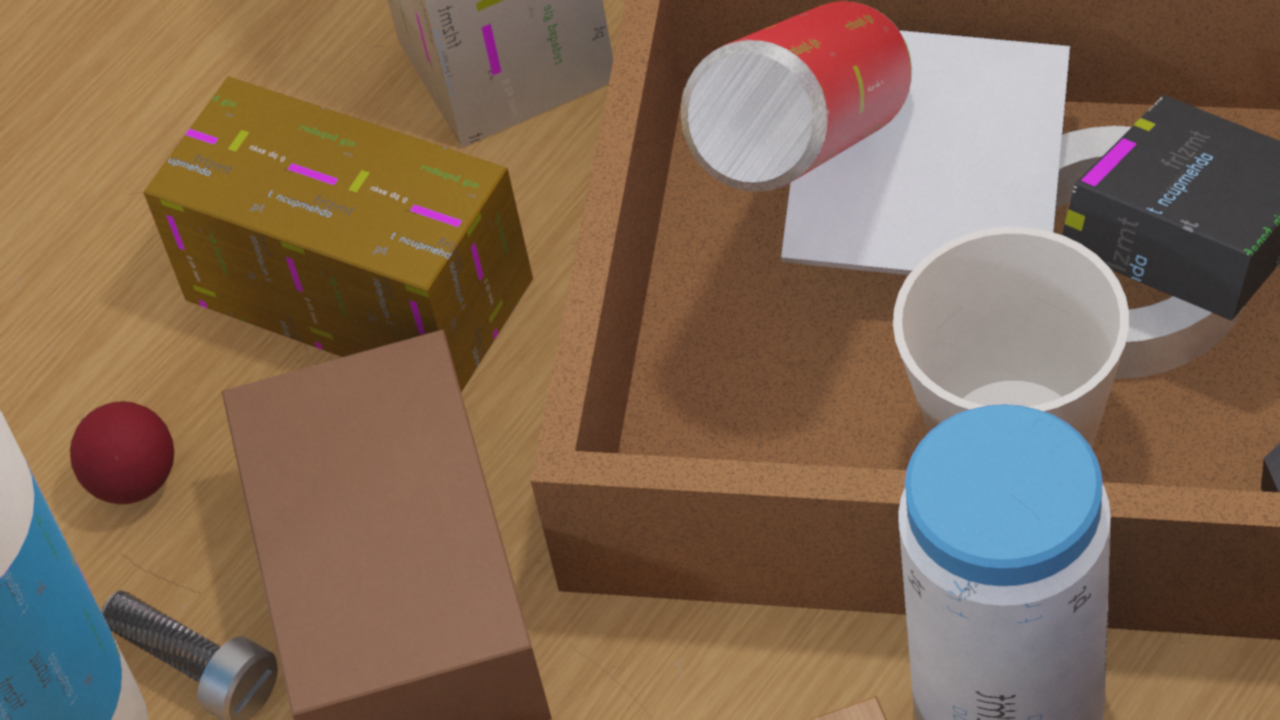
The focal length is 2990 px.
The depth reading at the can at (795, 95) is 41 inches.
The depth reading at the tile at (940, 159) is 46 inches.
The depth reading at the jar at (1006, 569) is 37 inches.
